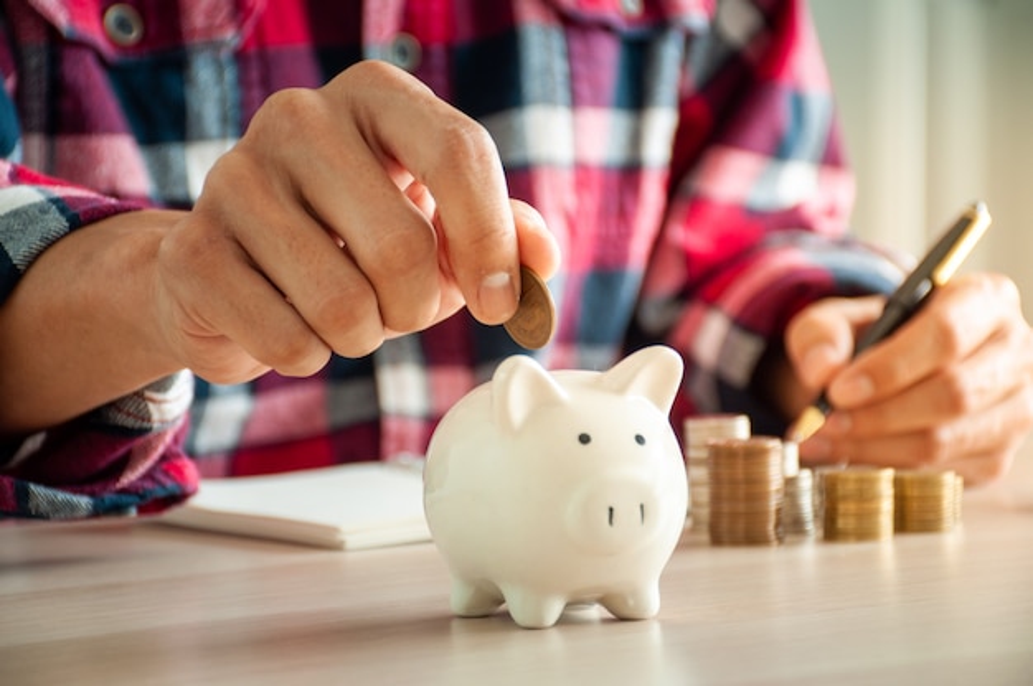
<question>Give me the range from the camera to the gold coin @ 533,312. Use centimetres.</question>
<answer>61.3 centimetres</answer>
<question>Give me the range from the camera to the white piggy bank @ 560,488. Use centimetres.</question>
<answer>57.9 centimetres</answer>
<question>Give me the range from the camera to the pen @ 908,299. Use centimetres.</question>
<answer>91.5 centimetres</answer>
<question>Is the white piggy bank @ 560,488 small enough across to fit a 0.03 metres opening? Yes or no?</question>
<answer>No</answer>
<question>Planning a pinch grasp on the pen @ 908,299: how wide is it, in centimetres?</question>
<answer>1.3 centimetres</answer>
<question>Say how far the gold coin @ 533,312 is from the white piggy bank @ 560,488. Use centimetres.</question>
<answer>6.0 centimetres</answer>
